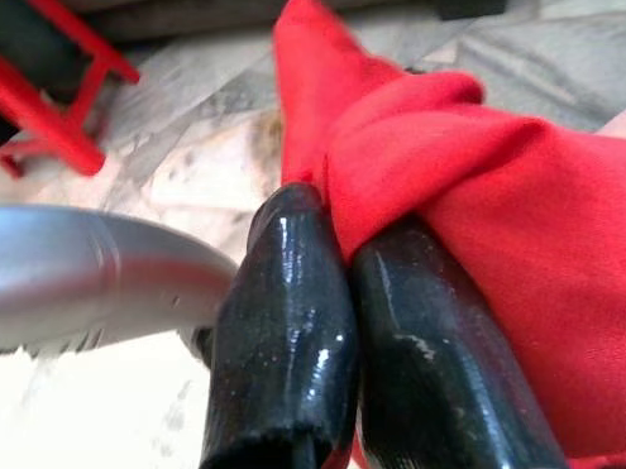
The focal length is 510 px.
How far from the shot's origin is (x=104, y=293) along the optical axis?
11.82 inches

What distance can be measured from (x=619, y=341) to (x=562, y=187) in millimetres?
21

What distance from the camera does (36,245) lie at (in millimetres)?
273

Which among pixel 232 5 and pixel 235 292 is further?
pixel 232 5

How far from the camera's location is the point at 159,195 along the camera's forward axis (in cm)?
110.3

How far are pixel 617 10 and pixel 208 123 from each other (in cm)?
77.1

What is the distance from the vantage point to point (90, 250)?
293mm

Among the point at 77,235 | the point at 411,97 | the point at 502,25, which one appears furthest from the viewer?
the point at 502,25

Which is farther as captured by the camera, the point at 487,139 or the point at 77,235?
the point at 77,235

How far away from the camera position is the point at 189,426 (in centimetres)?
86.8

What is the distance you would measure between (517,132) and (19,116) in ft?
4.261

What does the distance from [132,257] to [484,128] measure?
0.282 meters

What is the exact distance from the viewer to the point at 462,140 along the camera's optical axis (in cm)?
6.7

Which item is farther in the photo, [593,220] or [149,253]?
[149,253]

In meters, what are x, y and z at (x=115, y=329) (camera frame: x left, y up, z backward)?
(0.130, -0.062, -0.329)

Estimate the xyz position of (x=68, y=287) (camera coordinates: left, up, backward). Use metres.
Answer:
(0.139, -0.030, -0.283)

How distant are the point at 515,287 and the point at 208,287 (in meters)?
0.317

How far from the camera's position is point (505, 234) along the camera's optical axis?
68mm

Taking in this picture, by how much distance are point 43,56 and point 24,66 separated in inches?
2.21

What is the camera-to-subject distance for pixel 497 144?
0.221 ft

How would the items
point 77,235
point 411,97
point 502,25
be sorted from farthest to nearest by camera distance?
1. point 502,25
2. point 77,235
3. point 411,97

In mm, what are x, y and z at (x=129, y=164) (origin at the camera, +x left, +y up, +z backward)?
(460, 174, -1252)

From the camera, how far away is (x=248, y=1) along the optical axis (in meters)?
0.929
